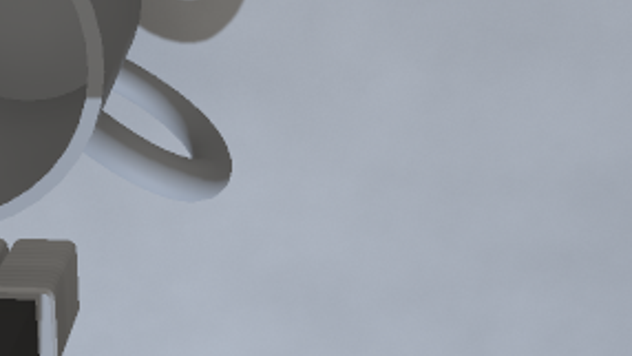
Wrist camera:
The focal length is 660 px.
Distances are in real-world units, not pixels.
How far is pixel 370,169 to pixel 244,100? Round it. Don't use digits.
Five centimetres
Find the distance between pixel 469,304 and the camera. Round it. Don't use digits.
Twenty-five centimetres
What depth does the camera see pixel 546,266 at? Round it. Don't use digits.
Twenty-five centimetres
